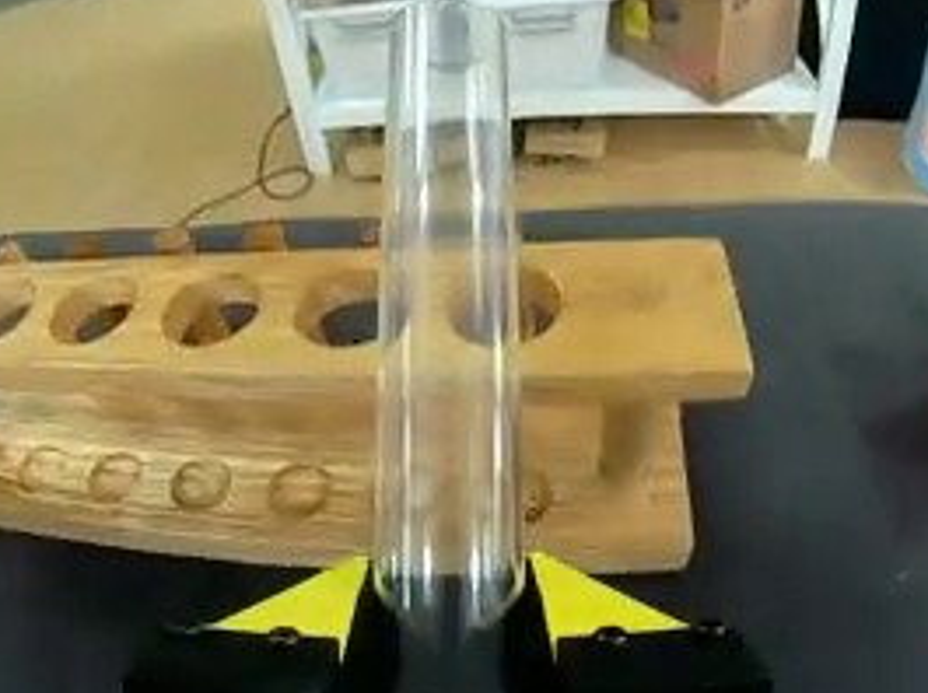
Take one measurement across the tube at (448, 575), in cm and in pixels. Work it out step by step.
True size ≈ 2.0 cm
Edges: (376, 575), (520, 575)
Size in pixels = 520 - 376 = 144 px
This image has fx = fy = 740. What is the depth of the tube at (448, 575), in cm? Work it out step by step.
Depth = focal length * true size / size in pixels = 740 * 2.0 / 144 = 10.3 cm
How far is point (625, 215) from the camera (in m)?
0.286
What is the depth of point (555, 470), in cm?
18.8
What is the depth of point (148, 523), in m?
0.189
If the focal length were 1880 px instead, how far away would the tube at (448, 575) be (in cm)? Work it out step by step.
Depth = focal length * true size / size in pixels = 1880 * 2.0 / 144 = 26.1 cm
